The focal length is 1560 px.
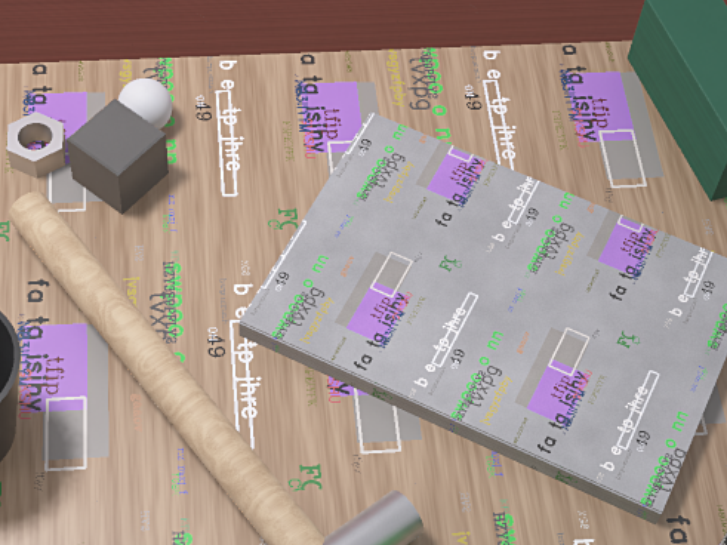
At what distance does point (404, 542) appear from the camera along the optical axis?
2.566 ft

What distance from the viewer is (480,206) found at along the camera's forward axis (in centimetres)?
90.2

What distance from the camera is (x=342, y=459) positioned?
2.700 ft

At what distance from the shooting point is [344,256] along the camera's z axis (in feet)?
2.878

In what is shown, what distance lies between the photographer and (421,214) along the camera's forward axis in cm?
89.7

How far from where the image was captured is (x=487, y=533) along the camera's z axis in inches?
31.70

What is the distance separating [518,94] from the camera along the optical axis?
96.9 cm
